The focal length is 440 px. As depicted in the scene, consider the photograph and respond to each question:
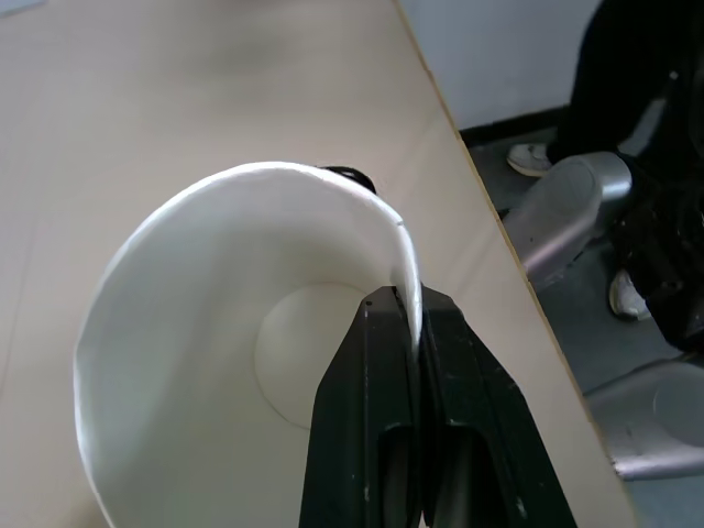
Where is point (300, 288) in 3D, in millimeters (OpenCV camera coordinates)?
(-17, 8, 145)

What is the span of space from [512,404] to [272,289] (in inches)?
3.56

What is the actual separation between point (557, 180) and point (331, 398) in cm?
43.0

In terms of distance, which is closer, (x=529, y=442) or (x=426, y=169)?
(x=529, y=442)

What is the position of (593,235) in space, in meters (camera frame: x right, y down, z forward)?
(0.234, -0.029, 0.417)

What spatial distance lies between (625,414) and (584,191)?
20.9 cm

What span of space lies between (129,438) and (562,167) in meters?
0.443

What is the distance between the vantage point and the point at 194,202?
0.085m

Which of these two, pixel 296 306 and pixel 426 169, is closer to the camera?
pixel 296 306

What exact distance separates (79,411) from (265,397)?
2.44 inches

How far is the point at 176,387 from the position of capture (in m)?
0.109

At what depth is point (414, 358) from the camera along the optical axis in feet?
0.230

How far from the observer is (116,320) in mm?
90

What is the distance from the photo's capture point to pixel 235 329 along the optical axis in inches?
5.31

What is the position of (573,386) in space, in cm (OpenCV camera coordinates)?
(14.0, 7.6, 27.2)

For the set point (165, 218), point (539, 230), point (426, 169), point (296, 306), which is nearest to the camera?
point (165, 218)

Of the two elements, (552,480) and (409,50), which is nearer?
(552,480)

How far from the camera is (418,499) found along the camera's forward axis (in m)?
0.063

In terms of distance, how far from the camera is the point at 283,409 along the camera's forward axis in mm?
137

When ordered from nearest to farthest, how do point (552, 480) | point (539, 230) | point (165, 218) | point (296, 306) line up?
point (552, 480) → point (165, 218) → point (296, 306) → point (539, 230)

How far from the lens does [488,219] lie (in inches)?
13.08

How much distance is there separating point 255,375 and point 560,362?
0.217 metres

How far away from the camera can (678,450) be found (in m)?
0.372
